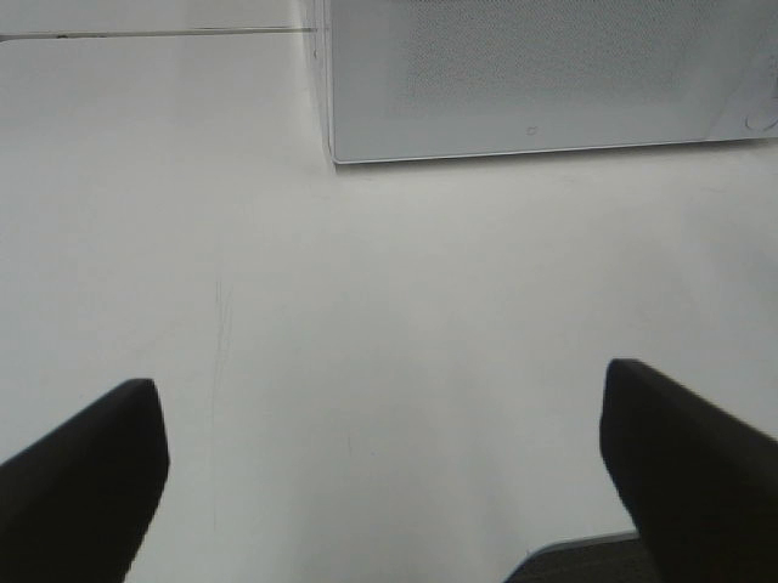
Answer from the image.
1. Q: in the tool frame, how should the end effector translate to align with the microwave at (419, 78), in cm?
3.1 cm to the right / 4.2 cm up.
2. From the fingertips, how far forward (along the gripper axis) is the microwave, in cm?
Roughly 38.6 cm.
